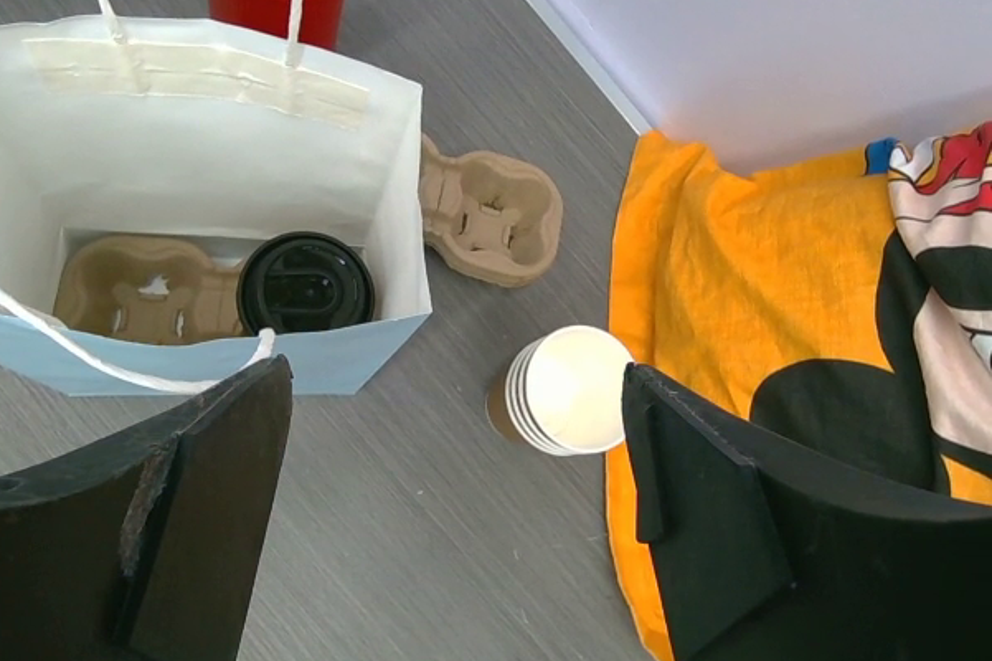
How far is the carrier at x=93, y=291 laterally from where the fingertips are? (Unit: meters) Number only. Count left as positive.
0.264
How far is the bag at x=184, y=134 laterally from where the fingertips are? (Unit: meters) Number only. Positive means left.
0.156
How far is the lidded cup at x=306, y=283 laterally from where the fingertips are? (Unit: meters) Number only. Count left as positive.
0.101
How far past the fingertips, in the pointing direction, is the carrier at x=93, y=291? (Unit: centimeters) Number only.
21.4
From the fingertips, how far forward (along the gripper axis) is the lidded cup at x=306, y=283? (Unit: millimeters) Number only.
191
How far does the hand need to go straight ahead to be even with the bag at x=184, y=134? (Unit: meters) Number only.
0.218
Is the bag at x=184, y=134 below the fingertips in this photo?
no
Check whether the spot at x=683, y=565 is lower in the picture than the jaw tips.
yes
